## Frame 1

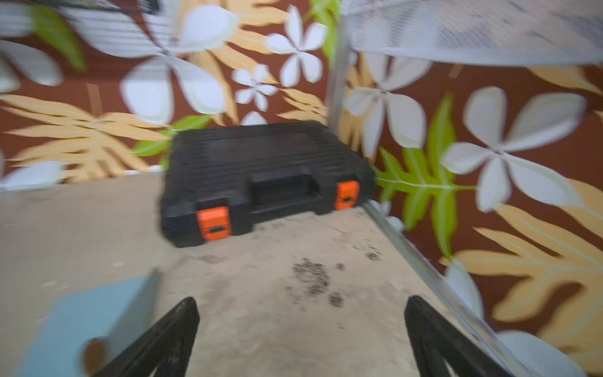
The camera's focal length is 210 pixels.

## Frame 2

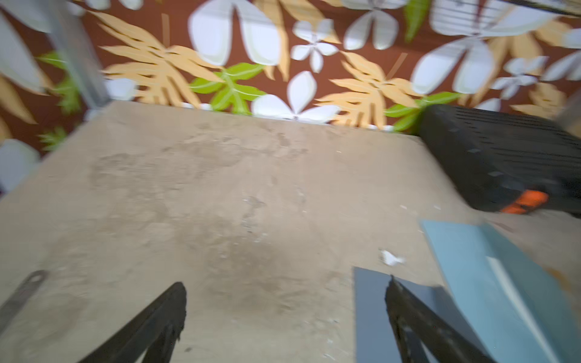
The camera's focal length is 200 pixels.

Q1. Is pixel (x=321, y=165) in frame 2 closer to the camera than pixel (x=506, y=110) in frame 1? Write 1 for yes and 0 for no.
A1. 0

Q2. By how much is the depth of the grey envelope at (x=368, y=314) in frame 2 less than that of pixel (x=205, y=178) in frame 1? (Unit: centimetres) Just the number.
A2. 8.3

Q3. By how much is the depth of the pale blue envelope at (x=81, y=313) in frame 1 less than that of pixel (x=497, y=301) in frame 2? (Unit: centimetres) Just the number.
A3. 3.9

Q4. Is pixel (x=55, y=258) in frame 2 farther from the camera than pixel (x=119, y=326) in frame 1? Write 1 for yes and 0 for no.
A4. 1

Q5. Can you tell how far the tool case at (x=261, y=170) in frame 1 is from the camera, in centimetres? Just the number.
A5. 36.8

